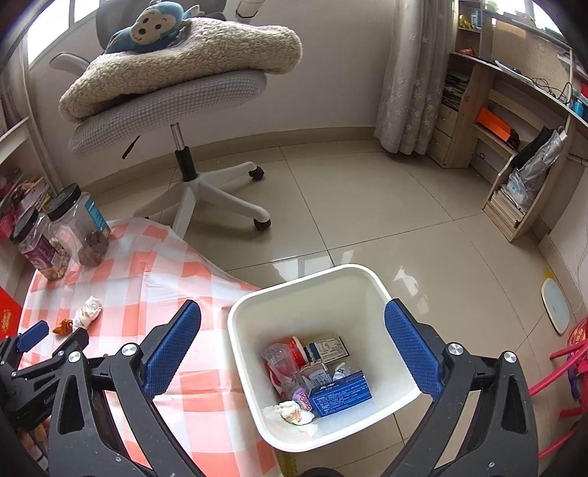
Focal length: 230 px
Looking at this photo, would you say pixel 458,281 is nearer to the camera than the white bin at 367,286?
No
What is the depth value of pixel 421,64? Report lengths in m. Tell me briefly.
From where the picture was taken, pixel 421,64 is about 0.687 meters away.
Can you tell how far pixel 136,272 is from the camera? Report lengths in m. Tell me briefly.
Along the camera's viewing axis, pixel 136,272 is 0.325 meters out.
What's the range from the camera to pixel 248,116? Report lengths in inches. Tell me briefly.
In this image, the depth of pixel 248,116 is roughly 40.6 inches.
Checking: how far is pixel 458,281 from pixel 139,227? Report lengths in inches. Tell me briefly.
Measured in 3D, the distance from pixel 458,281 to pixel 139,227 is 36.6 inches.
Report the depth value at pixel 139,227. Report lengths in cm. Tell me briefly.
The depth of pixel 139,227 is 41.9 centimeters.
